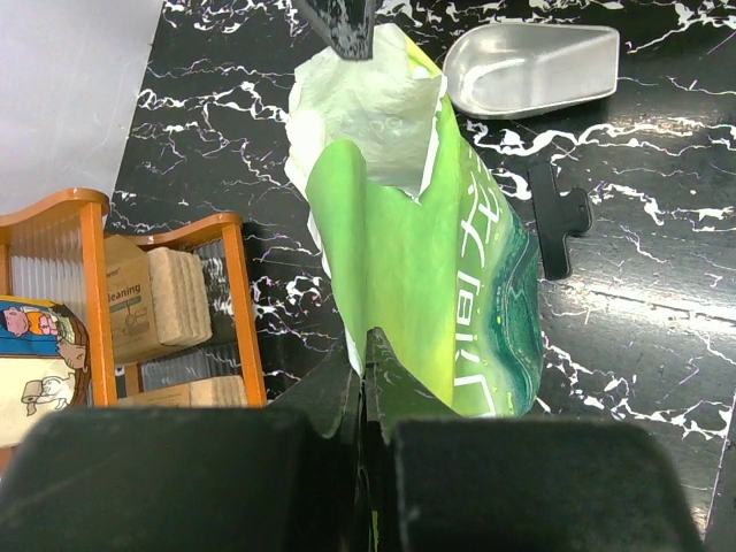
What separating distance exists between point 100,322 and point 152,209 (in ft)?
0.843

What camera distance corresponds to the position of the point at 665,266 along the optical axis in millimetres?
347

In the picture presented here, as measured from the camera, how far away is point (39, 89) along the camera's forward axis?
501 millimetres

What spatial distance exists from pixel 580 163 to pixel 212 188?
0.400 metres

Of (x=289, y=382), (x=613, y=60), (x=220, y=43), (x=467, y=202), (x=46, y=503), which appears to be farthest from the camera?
(x=220, y=43)

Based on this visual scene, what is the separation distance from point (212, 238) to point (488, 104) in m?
0.326

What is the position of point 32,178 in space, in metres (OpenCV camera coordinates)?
(-0.389, -0.117, 0.512)

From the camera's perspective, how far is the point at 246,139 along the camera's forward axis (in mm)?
523

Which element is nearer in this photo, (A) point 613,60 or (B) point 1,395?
(B) point 1,395

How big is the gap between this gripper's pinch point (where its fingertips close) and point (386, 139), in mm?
89

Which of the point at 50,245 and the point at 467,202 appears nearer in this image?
the point at 467,202

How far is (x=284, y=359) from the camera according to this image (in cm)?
46.9

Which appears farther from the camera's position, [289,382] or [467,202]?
[289,382]

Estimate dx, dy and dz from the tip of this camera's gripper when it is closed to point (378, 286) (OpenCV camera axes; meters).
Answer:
(0.005, -0.017, 0.000)

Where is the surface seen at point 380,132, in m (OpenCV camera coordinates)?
(0.004, -0.063, 0.190)

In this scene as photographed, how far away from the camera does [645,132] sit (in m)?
0.363

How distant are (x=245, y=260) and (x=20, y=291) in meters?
0.209

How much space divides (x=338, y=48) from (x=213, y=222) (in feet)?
1.116

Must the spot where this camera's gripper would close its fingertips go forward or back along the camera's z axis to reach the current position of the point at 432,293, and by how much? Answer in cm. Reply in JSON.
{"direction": "forward", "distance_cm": 3.0}

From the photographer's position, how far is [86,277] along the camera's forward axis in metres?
0.368

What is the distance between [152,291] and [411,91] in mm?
369

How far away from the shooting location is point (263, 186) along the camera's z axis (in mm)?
506

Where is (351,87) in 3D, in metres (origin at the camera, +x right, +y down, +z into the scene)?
(-0.008, -0.083, 0.194)

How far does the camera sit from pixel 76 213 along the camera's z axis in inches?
15.14

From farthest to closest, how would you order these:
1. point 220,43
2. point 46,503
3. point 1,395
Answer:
1. point 220,43
2. point 1,395
3. point 46,503

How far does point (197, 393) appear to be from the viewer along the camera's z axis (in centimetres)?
41.7

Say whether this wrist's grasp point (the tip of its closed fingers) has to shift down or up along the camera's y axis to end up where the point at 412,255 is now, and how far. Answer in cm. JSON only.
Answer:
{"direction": "up", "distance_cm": 2.9}
